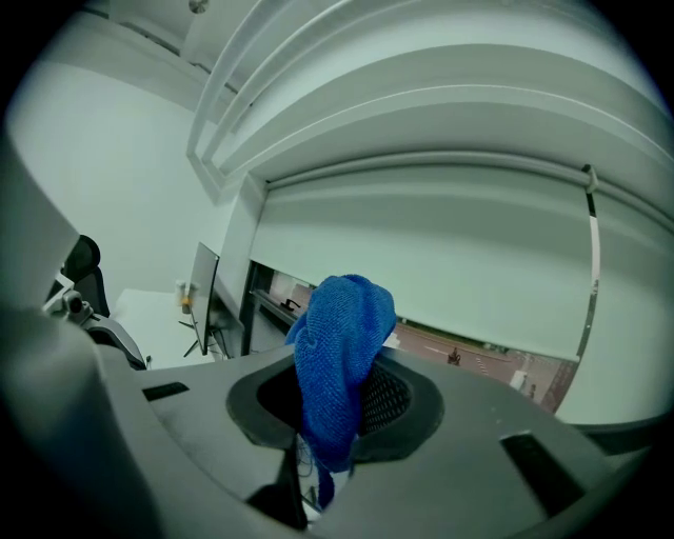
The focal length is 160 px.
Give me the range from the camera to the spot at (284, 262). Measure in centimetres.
approximately 89.9 centimetres
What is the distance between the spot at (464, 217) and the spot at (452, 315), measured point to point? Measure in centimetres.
approximately 31.9 centimetres
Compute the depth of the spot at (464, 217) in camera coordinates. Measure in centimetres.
approximately 43.4 centimetres
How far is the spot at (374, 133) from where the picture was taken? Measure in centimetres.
approximately 51.9 centimetres
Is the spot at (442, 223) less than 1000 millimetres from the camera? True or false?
true
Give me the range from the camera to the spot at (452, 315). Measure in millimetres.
approximately 415 millimetres
